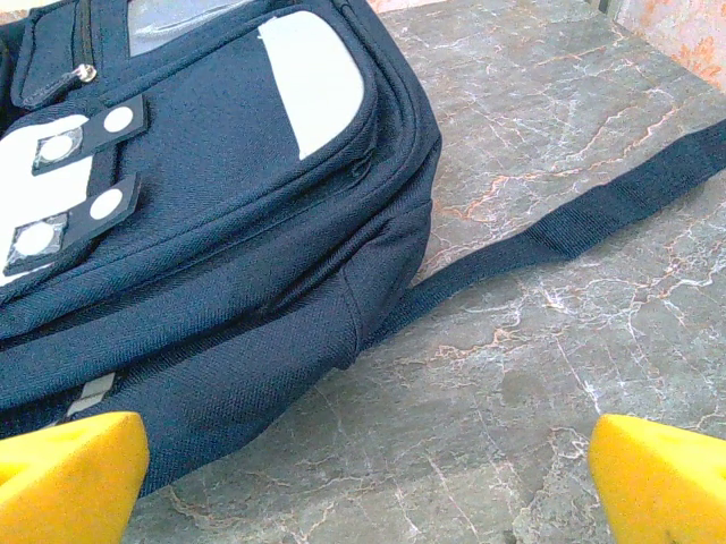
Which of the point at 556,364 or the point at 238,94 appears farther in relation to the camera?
the point at 238,94

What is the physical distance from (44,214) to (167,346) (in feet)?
0.299

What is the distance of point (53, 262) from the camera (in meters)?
0.164

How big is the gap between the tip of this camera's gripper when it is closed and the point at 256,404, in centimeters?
4.8

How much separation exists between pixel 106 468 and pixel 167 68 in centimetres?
21.1

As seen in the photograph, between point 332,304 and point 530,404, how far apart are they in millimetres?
80

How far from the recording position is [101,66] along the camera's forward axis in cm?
24.4

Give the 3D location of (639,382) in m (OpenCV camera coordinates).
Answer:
(0.099, 0.042, 0.160)

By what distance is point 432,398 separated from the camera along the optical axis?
163mm

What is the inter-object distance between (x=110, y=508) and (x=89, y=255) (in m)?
0.111

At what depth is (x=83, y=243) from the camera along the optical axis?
165mm

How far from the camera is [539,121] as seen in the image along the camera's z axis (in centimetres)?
26.9

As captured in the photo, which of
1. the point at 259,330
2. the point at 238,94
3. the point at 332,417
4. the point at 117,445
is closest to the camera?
the point at 117,445

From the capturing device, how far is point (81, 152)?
0.202 meters

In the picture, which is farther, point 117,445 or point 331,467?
point 331,467

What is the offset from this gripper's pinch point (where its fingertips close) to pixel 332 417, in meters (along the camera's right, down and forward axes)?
(-0.013, 0.019, 0.068)

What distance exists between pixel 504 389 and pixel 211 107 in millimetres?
169

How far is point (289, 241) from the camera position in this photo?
0.486 feet

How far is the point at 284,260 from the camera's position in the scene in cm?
14.7

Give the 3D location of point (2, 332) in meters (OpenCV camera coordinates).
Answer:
(-0.126, 0.022, 0.151)

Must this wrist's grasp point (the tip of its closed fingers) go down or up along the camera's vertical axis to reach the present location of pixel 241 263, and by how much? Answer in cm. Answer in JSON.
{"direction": "up", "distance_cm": 3.7}

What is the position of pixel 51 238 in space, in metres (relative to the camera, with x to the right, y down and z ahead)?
(-0.123, -0.012, 0.171)

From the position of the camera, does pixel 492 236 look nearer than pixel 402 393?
No

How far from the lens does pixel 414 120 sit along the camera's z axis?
6.59 inches

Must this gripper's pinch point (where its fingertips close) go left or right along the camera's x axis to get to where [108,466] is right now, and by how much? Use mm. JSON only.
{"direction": "left", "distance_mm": 49}

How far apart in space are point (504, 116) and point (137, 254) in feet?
0.737

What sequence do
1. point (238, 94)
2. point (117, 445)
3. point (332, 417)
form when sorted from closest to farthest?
point (117, 445) < point (332, 417) < point (238, 94)
